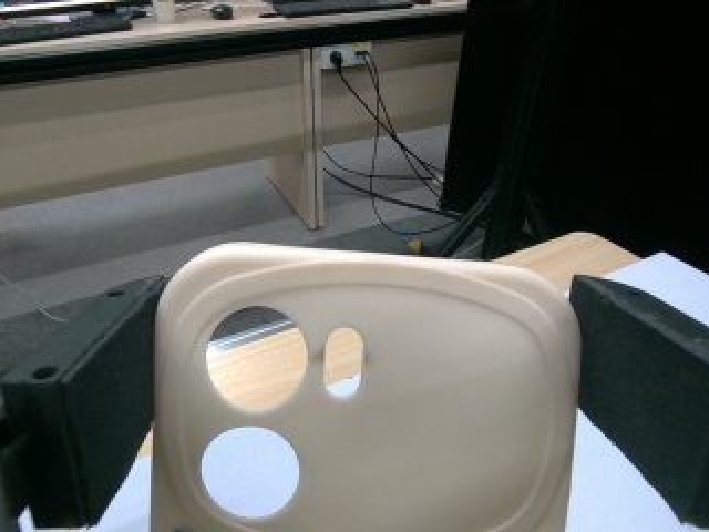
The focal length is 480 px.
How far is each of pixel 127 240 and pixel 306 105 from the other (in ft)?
2.799

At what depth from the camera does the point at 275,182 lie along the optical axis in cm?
208.4

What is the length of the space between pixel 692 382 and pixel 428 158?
2.208m

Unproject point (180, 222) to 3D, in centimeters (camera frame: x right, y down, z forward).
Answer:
(-69.2, -17.1, 187.0)

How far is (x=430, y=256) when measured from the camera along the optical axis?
1.685m

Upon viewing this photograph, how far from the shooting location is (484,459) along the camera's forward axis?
9.2 cm

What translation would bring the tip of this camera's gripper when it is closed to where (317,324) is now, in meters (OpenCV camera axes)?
(-0.009, 0.003, -0.025)

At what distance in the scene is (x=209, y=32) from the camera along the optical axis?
0.950 m

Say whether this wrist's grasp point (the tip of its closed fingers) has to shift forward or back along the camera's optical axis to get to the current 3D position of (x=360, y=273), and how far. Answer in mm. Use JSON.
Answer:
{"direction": "back", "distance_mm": 26}

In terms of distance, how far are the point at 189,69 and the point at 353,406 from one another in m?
1.466

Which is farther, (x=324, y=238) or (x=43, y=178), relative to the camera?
(x=324, y=238)

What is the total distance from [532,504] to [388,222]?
1770mm

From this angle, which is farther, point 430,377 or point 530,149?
point 530,149

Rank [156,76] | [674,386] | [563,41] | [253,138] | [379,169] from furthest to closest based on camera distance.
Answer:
[379,169] > [253,138] > [156,76] > [563,41] > [674,386]

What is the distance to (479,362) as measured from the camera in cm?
9.1

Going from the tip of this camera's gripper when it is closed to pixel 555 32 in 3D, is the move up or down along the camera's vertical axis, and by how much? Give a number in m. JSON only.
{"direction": "up", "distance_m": 0.569}

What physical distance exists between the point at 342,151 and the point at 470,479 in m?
2.345

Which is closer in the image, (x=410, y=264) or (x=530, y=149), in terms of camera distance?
(x=410, y=264)

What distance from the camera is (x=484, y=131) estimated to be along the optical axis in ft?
4.598

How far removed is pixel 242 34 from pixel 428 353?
1.037m

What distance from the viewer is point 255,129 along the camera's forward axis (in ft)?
5.053

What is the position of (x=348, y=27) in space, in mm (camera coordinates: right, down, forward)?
(-14, -531, 1070)

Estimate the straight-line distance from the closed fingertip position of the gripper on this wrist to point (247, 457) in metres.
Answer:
0.274

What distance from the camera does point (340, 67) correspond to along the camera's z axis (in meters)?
1.494

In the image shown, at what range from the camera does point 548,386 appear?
91mm

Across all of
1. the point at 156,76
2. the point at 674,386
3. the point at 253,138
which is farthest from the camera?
the point at 253,138

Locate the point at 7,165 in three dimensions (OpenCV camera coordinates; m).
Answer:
(-0.972, -0.283, 1.281)
